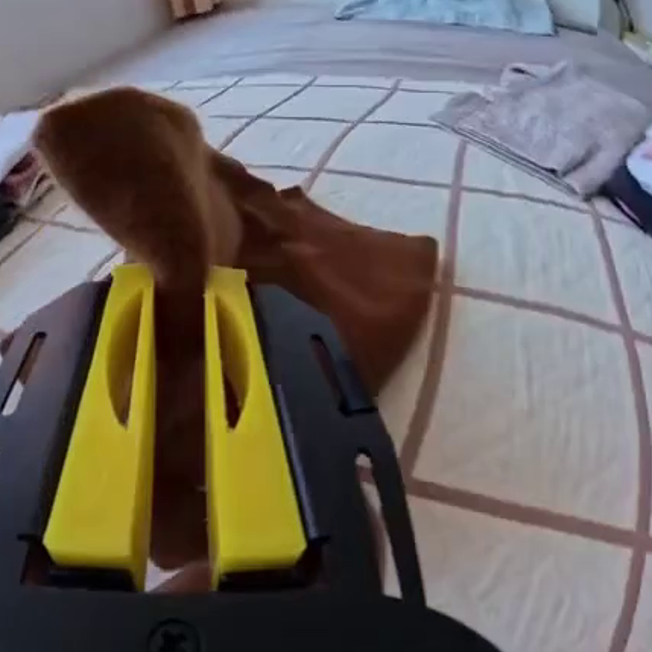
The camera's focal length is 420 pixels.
viewer distance to the point at 256,41 ... 1.3m
the point at 205,35 depth value ... 1.4m
the point at 476,443 range from camera ... 0.3m
depth of the point at 189,43 ... 1.4m
the point at 189,43 / the point at 202,99 distance ... 0.8m
measured depth of the point at 202,99 ... 0.9m
the point at 256,41 / the point at 307,450 distance ... 1.6m
